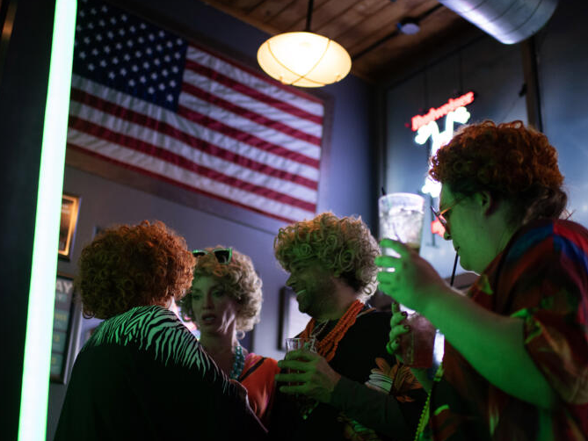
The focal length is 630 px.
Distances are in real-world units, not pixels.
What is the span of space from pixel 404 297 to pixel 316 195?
4635mm

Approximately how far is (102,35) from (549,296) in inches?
172

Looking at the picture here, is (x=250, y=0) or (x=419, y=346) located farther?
(x=250, y=0)

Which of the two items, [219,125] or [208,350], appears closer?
[208,350]

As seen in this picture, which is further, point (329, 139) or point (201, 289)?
point (329, 139)

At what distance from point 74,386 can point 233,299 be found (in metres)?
1.49

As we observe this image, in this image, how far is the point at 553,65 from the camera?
500cm

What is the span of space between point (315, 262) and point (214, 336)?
0.96 meters

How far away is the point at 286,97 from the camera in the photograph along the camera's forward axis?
5.70 m

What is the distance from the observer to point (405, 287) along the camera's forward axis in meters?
1.06

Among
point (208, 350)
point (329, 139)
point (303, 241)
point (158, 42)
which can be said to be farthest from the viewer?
point (329, 139)

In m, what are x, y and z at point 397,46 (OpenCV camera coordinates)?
(1.02, -1.70, 6.17)

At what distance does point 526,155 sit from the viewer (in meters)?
1.20

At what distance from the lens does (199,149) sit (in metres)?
5.00

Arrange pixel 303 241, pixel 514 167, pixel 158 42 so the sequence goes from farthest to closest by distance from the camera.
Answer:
pixel 158 42 > pixel 303 241 > pixel 514 167

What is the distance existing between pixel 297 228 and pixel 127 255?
67 centimetres

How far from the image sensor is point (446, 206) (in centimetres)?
127

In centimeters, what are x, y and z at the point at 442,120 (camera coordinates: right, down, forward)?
(137, -92, 580)

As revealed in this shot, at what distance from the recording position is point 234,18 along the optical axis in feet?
18.5

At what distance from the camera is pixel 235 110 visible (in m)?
5.31

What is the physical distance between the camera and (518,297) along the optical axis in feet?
3.31

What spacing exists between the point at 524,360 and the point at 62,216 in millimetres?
3727

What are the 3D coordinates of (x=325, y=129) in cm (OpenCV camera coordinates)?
(30, -85, 594)
